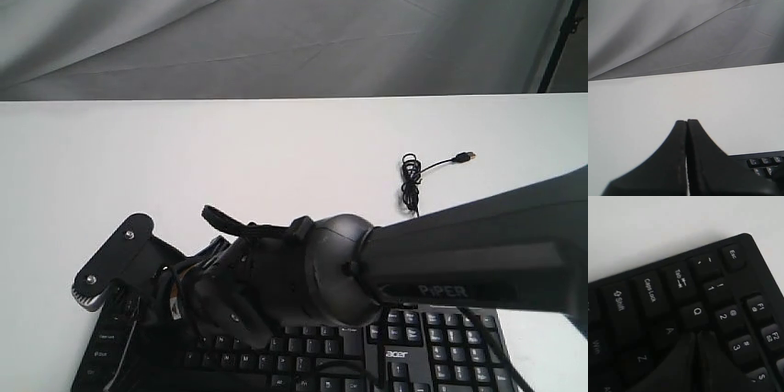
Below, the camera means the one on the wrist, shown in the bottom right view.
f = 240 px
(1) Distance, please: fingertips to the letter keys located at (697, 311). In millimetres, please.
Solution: The letter keys located at (697, 311) is 34 mm away.
